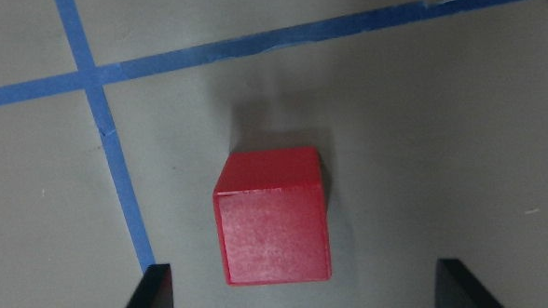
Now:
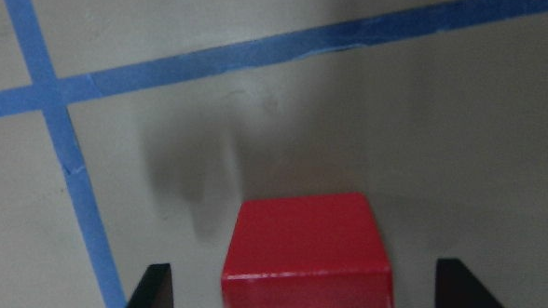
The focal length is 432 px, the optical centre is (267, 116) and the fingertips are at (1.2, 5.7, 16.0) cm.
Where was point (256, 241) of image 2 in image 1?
[237, 174]
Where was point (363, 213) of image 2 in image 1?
[312, 157]
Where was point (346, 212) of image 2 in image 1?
[300, 157]
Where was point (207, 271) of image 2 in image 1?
[204, 206]
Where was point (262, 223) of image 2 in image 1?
[242, 165]
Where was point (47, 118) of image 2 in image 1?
[88, 95]
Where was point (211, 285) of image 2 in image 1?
[207, 216]
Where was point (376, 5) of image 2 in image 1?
[320, 13]
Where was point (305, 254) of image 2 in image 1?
[270, 179]
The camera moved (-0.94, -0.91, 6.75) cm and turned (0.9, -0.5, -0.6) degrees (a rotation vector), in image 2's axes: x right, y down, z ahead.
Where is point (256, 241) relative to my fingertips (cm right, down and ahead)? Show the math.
Same point in image 1: (237, 174)
Lens distortion: small
With the camera's turn undone = (237, 174) rotated by (-0.9, 0.5, 0.6) degrees = (240, 181)
Shift in y = 181 - 241 = -60 px
Pixels from centre = 181 - 116 = 65 px
Depth = (focal length × move down - pixels from centre × move ahead) / shift = (432 × (-0.91) - 65 × 6.75) / (-60) = (-393.12 - 438.75) / (-60) = -831.87 / (-60) = 13.9 cm
Right of the camera = (x - centre x) × depth / focal length = (256 - 267) × 13.9 / 432 = -0.4 cm
Down from the camera = (y - centre y) × depth / focal length = (241 - 116) × 13.9 / 432 = 4.0 cm
Offset = (right, down, depth) - fingertips = (-0.4, 4.0, 13.9) - (1.2, 5.7, 16.0) = (-1.6, -1.7, -2.1) cm
Between the fingers? no
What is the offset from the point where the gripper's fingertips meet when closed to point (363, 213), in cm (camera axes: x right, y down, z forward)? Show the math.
Same point in image 1: (312, 157)
Lens distortion: small
With the camera's turn undone = (312, 157) rotated by (-0.9, 0.5, 0.6) degrees = (315, 164)
Shift in y = 164 - 213 = -49 px
Pixels from centre = 164 - 116 = 48 px
Depth = (focal length × move down - pixels from centre × move ahead) / shift = (432 × (-0.91) - 48 × 6.75) / (-49) = (-393.12 - 324) / (-49) = -717.12 / (-49) = 14.6 cm
Right of the camera = (x - centre x) × depth / focal length = (363 - 267) × 14.6 / 432 = 3.2 cm
Down from the camera = (y - centre y) × depth / focal length = (213 - 116) × 14.6 / 432 = 3.3 cm
Offset = (right, down, depth) - fingertips = (3.2, 3.3, 14.6) - (1.2, 5.7, 16.0) = (2.0, -2.4, -1.4) cm
Between the fingers? no
